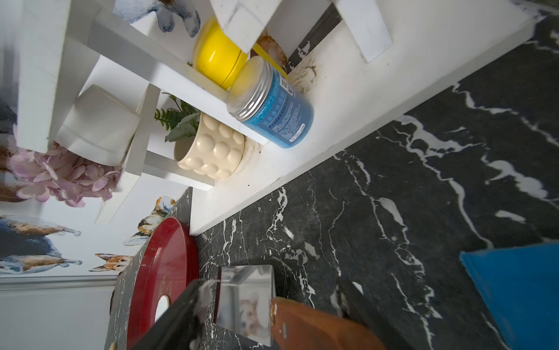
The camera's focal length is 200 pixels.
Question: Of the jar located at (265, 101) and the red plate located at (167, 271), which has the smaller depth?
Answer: the jar

